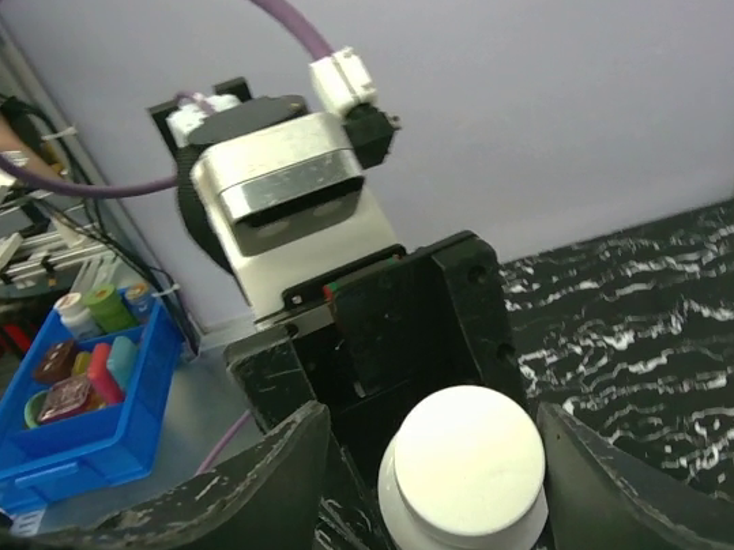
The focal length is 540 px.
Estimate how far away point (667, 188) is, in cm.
90.9
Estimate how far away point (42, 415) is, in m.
0.634
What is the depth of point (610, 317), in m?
0.710
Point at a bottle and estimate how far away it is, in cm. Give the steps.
Position in the image: (76, 317)
Edges: (64, 297), (88, 338)
Size in pixels = √((88 − 64)² + (338 − 297)²) = 48 px
True size ≈ 6.4 cm
Depth = focal length × true size / size in pixels = 540 × 6.4 / 48 = 72.0 cm
